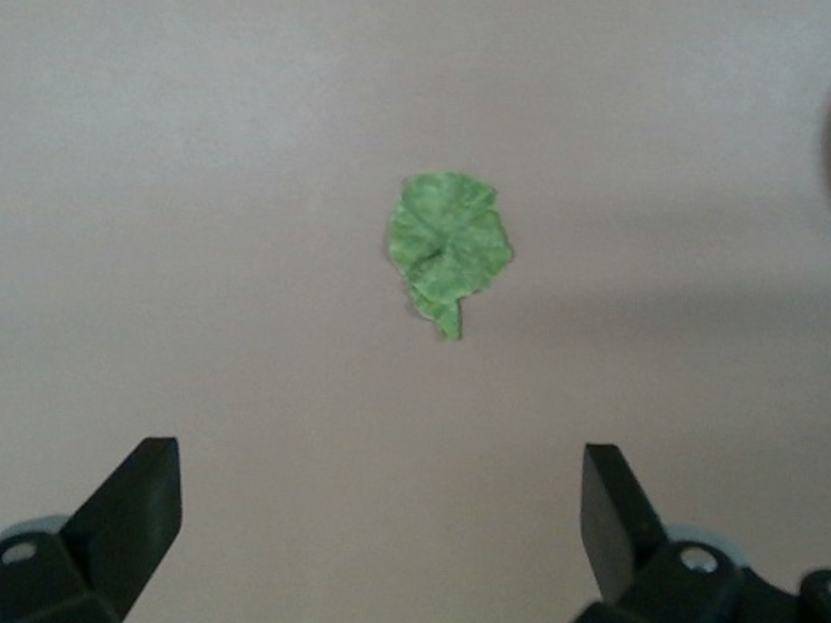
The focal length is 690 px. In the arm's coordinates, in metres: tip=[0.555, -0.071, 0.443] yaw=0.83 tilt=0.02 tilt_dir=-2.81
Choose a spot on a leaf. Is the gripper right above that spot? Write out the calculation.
Leaf: pixel (449, 246)
Spot straight below the gripper: (424, 250)
Error right in the image ≈ 0.022 m
Error up in the image ≈ 0.004 m
Image right, in the arm's axes = (cos(yaw), sin(yaw)) = (cos(0.83), sin(0.83)) = (0.675, 0.738)
Image up, in the arm's axes = (-sin(yaw), cos(yaw)) = (-0.738, 0.675)
Move = error right × image right + error up × image up = 0.022 × (0.675, 0.738) + 0.004 × (-0.738, 0.675) = (0.012, 0.019) m
Goal = tip + move = (0.555, -0.071) + (0.012, 0.019) = (0.567, -0.052) m
Distance to move = √(0.012² + 0.019²) = 0.022 m
Lined up (within 0.02 m)? 0.022 ≥ 0.02, so no
